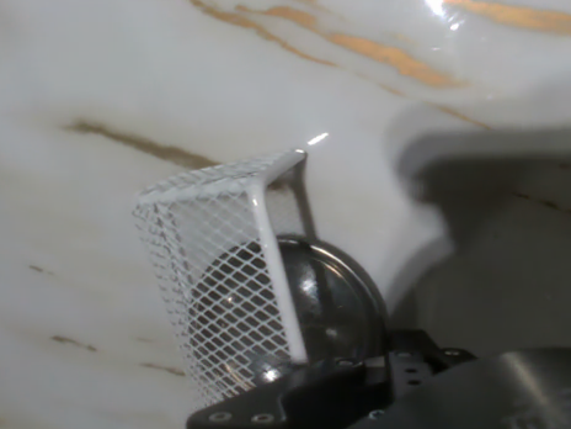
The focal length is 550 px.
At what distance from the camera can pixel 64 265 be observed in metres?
0.247

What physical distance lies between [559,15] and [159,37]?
0.140 m

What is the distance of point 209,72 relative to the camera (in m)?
0.210

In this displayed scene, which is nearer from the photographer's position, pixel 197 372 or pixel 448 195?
pixel 448 195

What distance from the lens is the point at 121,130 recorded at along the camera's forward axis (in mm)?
224

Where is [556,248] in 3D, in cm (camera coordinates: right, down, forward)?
(9.7, 1.2, 19.5)

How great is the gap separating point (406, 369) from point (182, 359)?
0.466ft

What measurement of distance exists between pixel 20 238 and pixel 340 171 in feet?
0.472

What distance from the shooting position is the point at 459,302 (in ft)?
0.685

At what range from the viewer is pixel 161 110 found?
8.58 inches

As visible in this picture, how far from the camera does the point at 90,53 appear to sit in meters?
0.219

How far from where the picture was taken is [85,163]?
23.2 cm

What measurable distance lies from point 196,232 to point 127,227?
0.101 ft

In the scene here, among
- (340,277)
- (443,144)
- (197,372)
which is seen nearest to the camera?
(443,144)

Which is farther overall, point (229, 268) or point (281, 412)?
point (229, 268)

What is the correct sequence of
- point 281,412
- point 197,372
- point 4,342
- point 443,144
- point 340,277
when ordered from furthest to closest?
point 4,342
point 197,372
point 340,277
point 443,144
point 281,412

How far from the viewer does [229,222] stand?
222 mm

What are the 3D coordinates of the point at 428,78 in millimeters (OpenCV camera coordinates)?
(50, -47, 192)

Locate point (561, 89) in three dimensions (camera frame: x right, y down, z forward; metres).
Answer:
(0.092, -0.042, 0.182)

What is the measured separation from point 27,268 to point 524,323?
0.209 metres

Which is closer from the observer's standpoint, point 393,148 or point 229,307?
point 393,148

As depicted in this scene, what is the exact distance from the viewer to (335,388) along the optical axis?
0.126m

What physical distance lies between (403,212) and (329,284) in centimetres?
4.1
